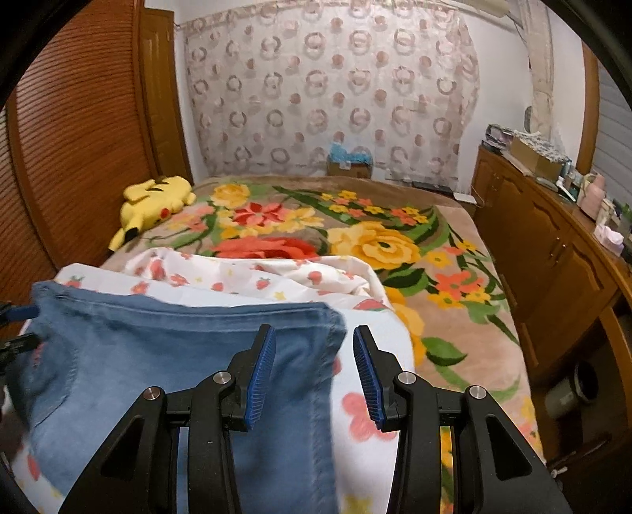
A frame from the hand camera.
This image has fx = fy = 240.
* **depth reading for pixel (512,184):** 39.4 inches
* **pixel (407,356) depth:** 8.0 inches
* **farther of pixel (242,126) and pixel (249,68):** Pixel (242,126)
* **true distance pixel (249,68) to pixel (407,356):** 77.3 inches
